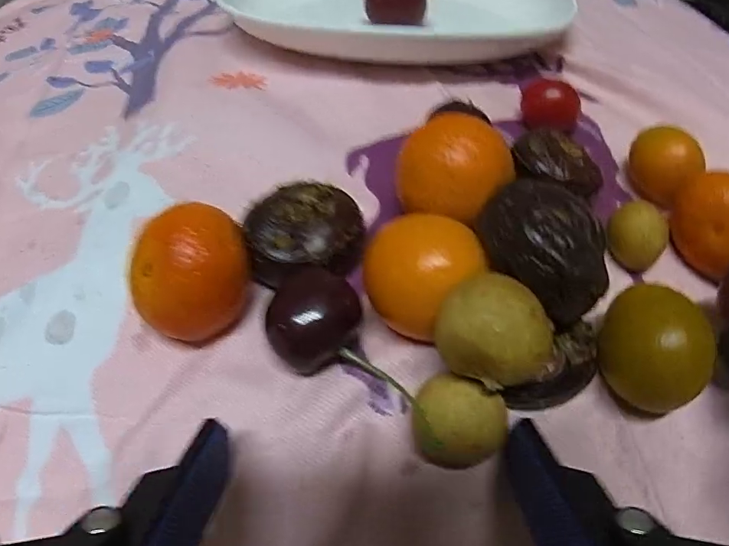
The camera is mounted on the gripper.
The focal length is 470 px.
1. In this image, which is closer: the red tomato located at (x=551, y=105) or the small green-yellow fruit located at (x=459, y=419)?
the small green-yellow fruit
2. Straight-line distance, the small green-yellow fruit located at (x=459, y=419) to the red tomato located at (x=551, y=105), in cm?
about 16.7 cm
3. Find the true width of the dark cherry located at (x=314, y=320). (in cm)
about 2.9 cm
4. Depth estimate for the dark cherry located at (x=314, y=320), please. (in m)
about 0.130 m
